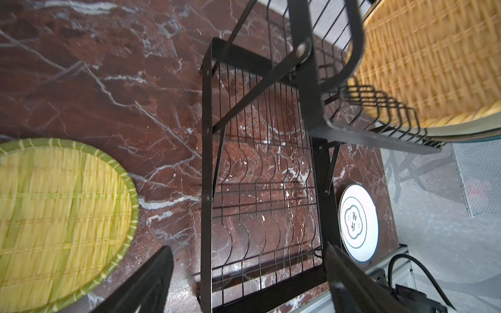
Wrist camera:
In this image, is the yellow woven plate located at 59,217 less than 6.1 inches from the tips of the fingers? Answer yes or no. no
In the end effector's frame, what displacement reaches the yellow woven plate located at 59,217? left by 9.1 inches, down by 2.8 inches, forward by 3.8 inches
